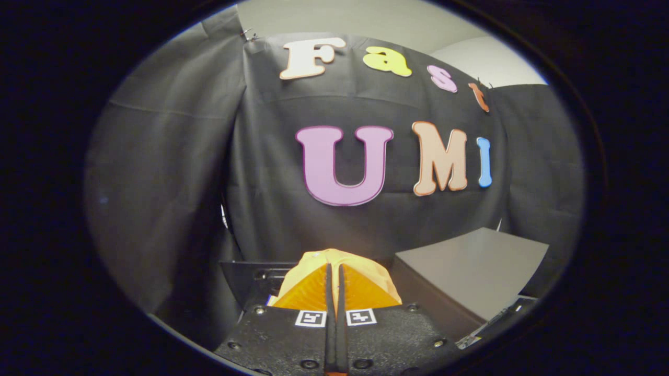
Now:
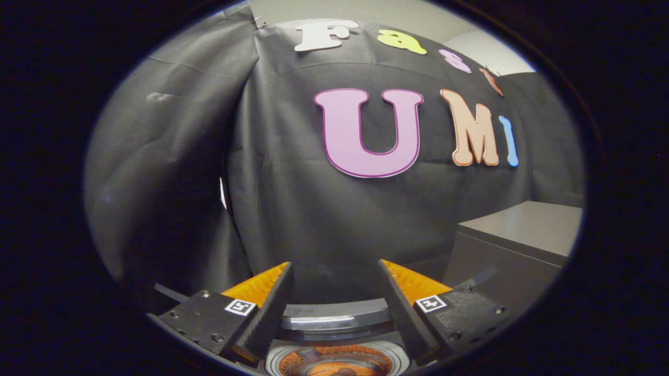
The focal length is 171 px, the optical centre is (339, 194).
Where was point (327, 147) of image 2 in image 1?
[306, 179]
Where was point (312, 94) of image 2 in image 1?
[294, 130]
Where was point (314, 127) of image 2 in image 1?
[296, 160]
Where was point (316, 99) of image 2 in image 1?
[298, 136]
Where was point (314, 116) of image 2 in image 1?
[296, 150]
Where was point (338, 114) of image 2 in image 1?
[314, 151]
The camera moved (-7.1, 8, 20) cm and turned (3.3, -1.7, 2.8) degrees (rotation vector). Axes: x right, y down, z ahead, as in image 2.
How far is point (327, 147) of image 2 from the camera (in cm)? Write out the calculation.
In image 1: (306, 179)
Lens distortion: too large to triangulate
Estimated depth ≈ 34.9 cm
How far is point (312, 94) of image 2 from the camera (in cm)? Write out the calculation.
In image 1: (294, 130)
Lens distortion: too large to triangulate
Estimated depth ≈ 33.5 cm
